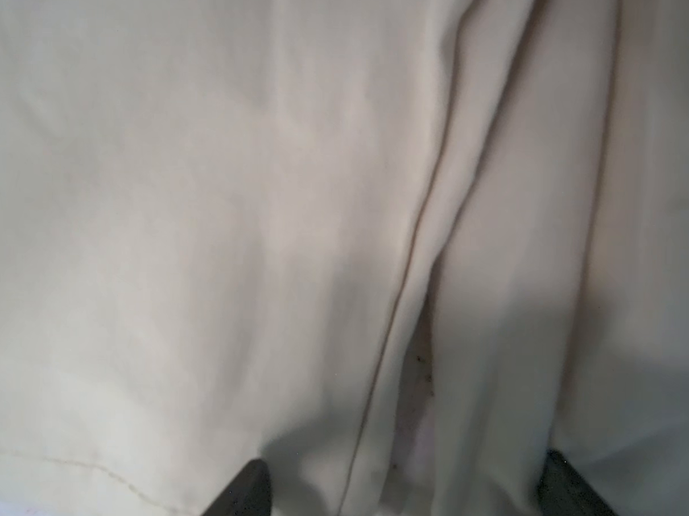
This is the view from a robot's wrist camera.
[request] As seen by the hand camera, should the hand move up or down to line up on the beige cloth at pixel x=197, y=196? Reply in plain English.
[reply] Up, in the camera frame.
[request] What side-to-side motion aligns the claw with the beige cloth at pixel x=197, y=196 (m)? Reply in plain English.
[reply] Just about 0.045 m left.
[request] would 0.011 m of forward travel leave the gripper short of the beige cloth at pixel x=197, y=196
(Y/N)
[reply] Y.
